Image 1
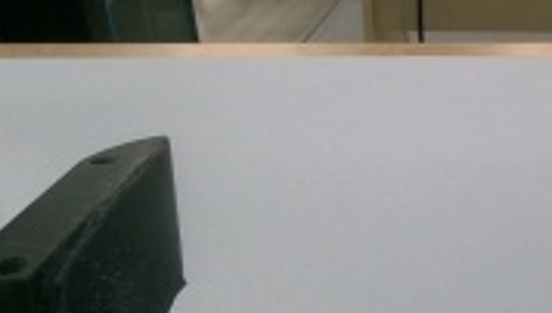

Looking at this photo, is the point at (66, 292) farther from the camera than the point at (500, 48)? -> no
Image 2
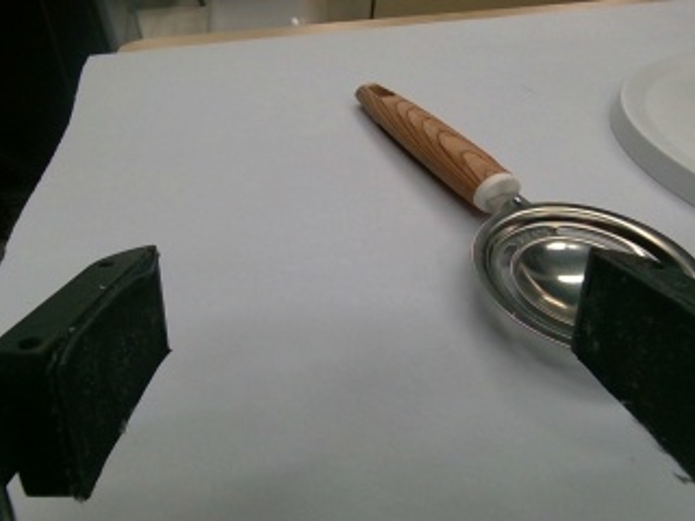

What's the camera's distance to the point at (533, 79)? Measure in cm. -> about 30.5 centimeters
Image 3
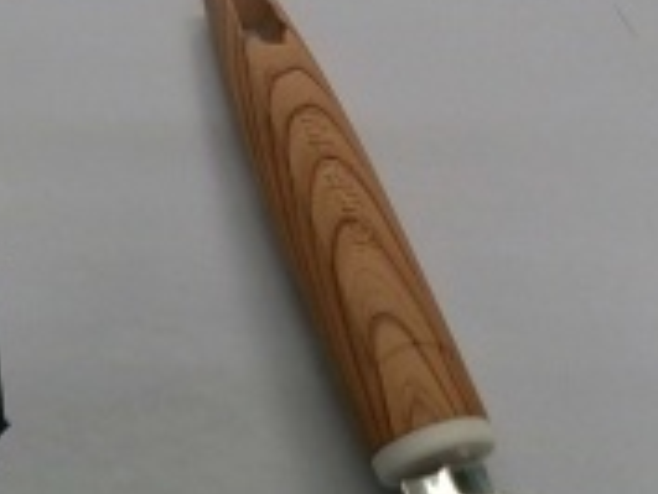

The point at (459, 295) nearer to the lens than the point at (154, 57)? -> yes
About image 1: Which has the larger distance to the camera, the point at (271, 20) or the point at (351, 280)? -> the point at (271, 20)
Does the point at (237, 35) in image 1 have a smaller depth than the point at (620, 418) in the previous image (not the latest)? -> no
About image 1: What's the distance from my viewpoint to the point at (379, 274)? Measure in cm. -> about 21.4 centimeters
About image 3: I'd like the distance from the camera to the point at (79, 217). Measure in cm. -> about 16.0 centimeters
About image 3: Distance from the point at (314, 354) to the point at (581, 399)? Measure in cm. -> about 5.0 centimeters
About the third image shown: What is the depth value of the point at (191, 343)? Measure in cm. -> about 14.8 centimeters
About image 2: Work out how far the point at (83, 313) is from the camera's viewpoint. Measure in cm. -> about 6.9 centimeters
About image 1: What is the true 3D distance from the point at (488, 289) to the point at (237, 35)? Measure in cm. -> about 259.4 centimeters
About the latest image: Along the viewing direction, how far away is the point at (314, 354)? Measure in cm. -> about 15.0 centimeters
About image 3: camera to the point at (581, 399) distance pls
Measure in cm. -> about 15.3 centimeters
